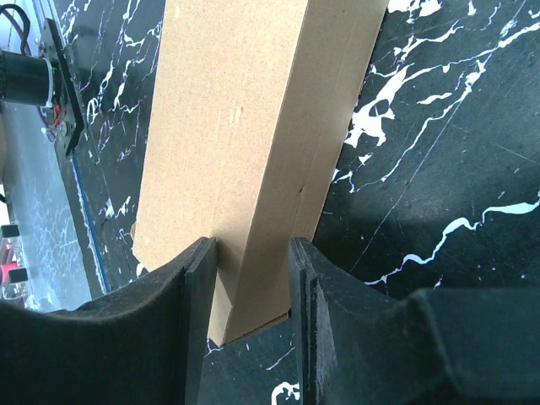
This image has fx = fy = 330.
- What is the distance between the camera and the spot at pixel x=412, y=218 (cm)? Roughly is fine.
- ~14 centimetres
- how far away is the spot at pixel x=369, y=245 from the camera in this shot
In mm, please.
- ~152 millimetres
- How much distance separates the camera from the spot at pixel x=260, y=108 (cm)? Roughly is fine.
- ~12 centimetres
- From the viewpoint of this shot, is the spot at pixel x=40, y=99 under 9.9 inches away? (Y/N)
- N
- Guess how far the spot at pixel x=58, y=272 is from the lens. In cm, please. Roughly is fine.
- ~53 centimetres
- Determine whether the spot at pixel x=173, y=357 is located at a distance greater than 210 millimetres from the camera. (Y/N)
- N
